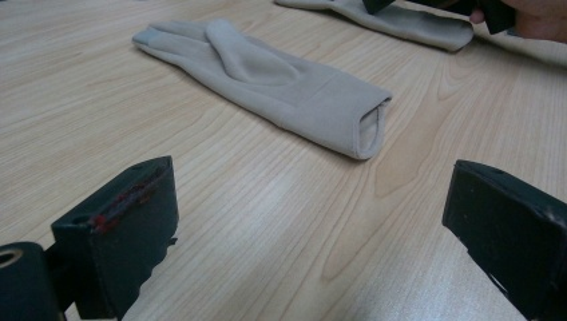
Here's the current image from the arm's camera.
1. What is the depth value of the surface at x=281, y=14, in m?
Roughly 0.358 meters.
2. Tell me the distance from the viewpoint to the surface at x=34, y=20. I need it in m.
Roughly 0.307 meters.
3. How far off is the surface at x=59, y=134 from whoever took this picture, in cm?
Roughly 18.5 centimeters.
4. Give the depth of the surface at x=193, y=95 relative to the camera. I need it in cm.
Roughly 22.4 centimeters.
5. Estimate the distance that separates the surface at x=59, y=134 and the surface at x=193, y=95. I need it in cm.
Roughly 9.0 centimeters.
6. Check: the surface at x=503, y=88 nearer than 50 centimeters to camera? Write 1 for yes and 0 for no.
1
